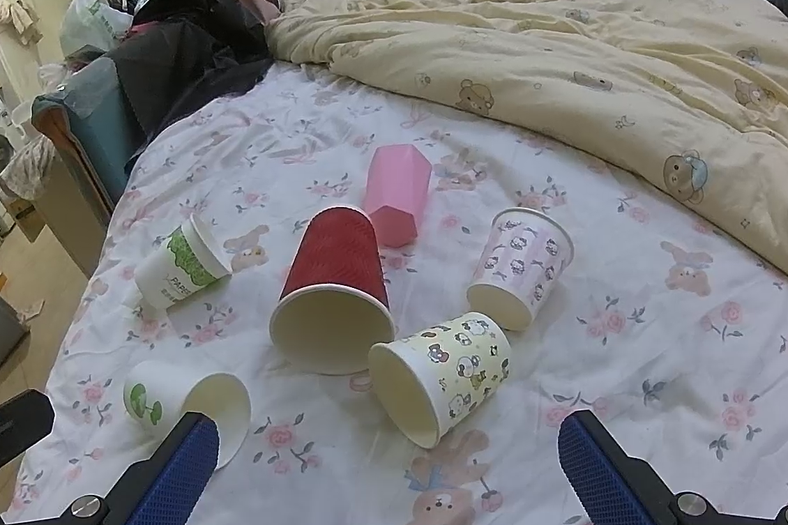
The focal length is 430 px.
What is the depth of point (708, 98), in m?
0.399
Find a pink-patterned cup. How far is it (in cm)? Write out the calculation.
Location: (527, 251)
Edges: (484, 247), (552, 288)
Apparent size = √((552 − 484)² + (288 − 247)²) = 79 px
Actual size ≈ 5.9 cm
Depth = focal length × actual size ÷ apparent size = 430 × 5.9 ÷ 79 = 32.1 cm
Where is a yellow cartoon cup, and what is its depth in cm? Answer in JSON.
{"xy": [430, 377], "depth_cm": 22.9}
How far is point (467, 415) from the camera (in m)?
0.275
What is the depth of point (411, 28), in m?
0.639
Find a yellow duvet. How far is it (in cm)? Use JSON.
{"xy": [685, 81], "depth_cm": 42.9}
